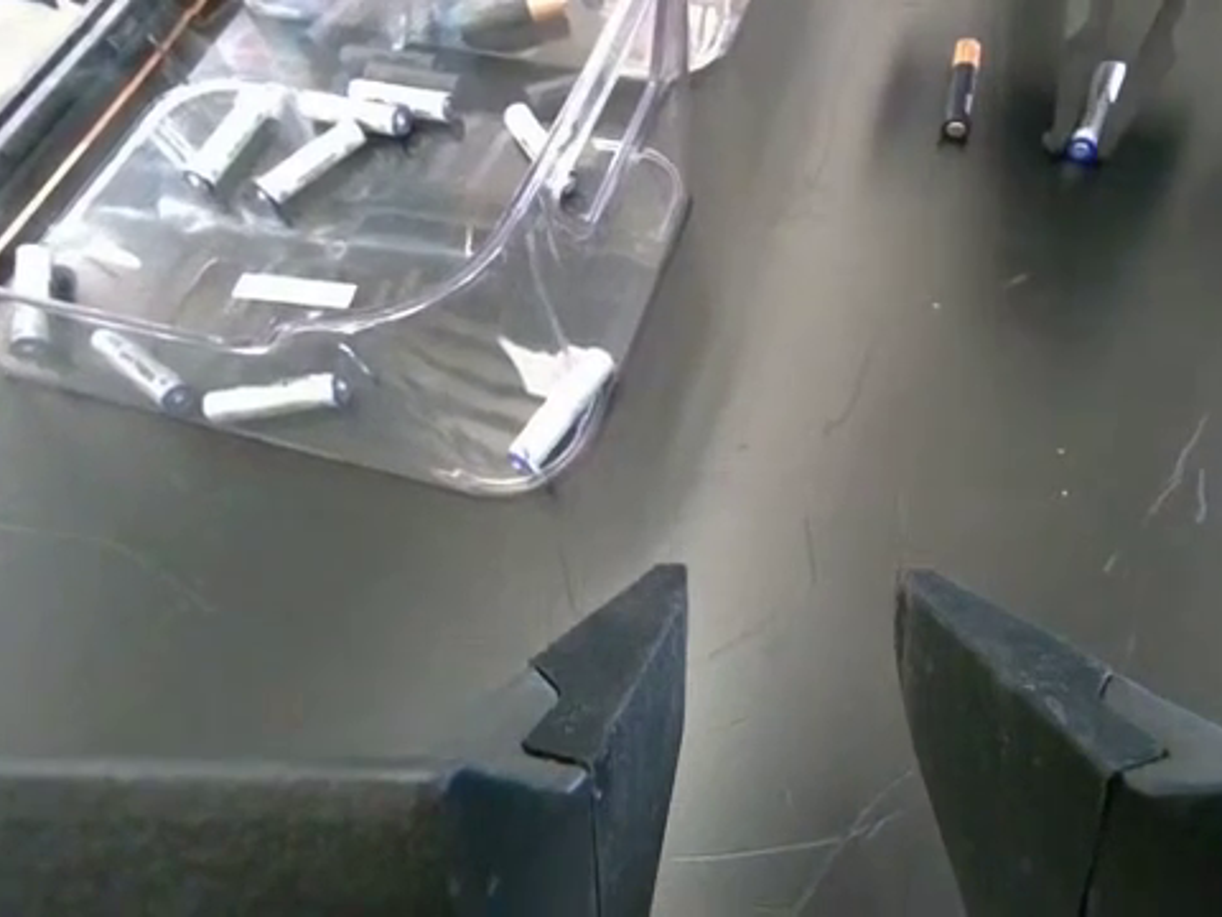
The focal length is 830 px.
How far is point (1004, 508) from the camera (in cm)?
24.2
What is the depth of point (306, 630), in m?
0.242
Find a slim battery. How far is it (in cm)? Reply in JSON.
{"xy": [136, 365], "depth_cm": 27.3}
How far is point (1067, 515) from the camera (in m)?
0.239
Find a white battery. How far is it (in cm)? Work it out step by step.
Location: (339, 141)
Opposite edges: (262, 197), (360, 127)
Span in the image = √((360 - 262)² + (197 - 127)²) = 120 px
True span ≈ 4.5 cm
Distance from the camera = focal length × true span / span in the image = 830 × 4.5 / 120 = 31.1 cm
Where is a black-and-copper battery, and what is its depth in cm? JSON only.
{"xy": [968, 52], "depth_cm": 31.9}
